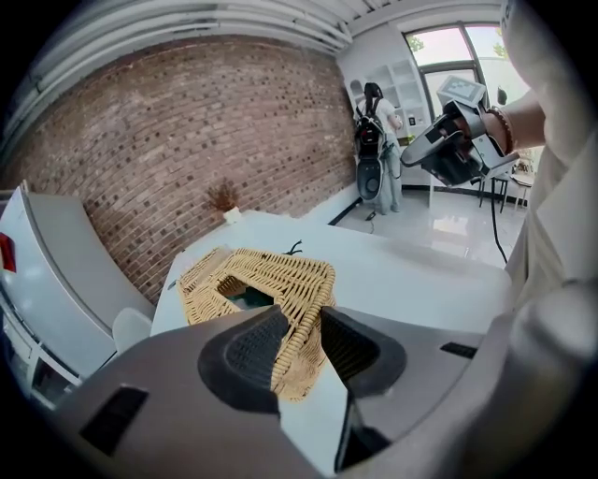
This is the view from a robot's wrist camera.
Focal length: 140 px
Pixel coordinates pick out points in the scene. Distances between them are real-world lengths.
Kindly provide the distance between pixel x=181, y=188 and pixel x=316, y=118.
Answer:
164.2 cm.
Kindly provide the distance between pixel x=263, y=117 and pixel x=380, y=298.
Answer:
155.4 cm.
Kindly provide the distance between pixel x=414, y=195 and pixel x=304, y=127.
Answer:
193.3 cm.
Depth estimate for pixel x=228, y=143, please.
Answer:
94.2 cm.
